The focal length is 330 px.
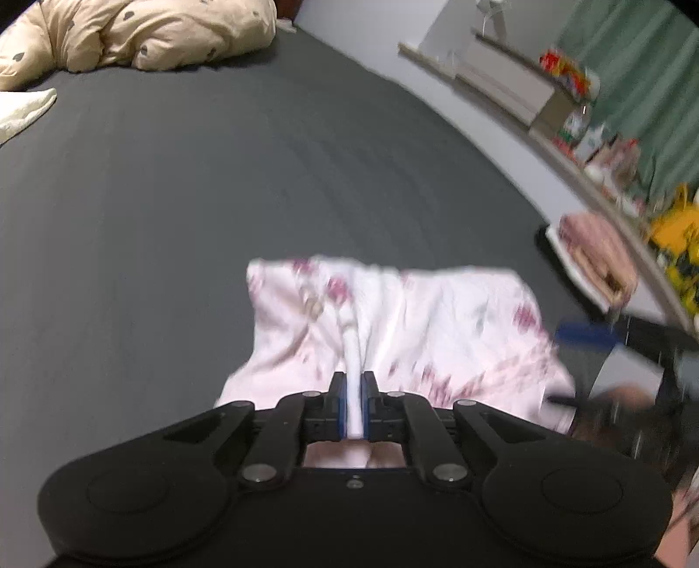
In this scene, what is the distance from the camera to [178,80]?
39.7 centimetres

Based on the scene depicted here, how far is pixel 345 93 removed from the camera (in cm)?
62.3

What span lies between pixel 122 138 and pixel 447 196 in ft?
1.495

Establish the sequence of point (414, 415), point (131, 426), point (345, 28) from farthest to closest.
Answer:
point (345, 28) → point (131, 426) → point (414, 415)

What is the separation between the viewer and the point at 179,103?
13.72 inches

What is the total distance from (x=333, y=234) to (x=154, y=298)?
17.2 centimetres

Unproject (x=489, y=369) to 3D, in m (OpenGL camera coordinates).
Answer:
(0.090, -0.047, -0.202)

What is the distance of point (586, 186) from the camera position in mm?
551

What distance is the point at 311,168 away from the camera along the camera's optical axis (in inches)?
14.17

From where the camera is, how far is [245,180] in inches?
11.67

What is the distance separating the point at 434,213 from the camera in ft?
1.374

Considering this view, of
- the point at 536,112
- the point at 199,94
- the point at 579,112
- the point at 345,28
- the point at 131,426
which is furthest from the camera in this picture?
the point at 345,28

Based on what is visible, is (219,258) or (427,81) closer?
(219,258)

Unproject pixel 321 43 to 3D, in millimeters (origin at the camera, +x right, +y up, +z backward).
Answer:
(-145, 1095, -1068)

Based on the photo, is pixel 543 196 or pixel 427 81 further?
pixel 427 81

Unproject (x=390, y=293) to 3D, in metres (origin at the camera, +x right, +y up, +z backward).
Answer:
(0.022, 0.004, -0.205)

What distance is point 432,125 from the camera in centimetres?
69.5

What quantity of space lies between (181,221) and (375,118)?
0.491 metres

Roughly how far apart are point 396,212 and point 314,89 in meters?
0.406

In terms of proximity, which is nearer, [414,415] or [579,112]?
[414,415]

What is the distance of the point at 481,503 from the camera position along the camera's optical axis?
0.159 ft

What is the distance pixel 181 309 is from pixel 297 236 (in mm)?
125

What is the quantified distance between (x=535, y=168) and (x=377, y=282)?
680 mm
